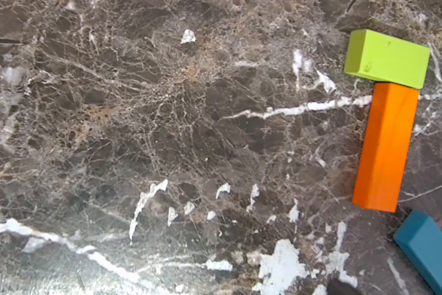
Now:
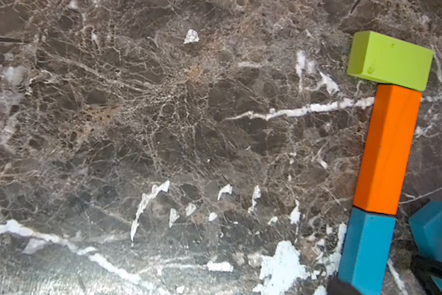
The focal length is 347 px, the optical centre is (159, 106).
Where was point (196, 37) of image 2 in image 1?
[193, 37]
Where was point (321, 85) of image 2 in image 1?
[318, 83]
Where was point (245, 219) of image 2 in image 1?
[244, 217]
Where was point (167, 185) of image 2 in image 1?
[165, 184]
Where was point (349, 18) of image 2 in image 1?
[345, 17]
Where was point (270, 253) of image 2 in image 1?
[269, 252]
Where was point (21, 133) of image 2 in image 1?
[20, 133]
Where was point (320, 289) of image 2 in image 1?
[320, 287]
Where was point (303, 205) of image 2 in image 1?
[302, 204]
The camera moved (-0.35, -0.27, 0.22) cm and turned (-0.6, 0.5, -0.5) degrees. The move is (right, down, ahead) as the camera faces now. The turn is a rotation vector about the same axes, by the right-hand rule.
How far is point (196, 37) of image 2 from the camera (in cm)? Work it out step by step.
In image 1: (193, 37)
Lens distortion: small, but non-square pixels can throw off triangulation
Depth by eye ≈ 22.7 cm
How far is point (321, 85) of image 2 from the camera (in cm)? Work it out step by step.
In image 1: (318, 83)
Lens distortion: small
Corrected for the turn = (318, 83) rotated by (0.6, -0.5, 0.5) degrees = (315, 81)
Parallax in x = 315 - 321 = -6 px, too small to triangulate
Depth by eye ≈ 25.5 cm
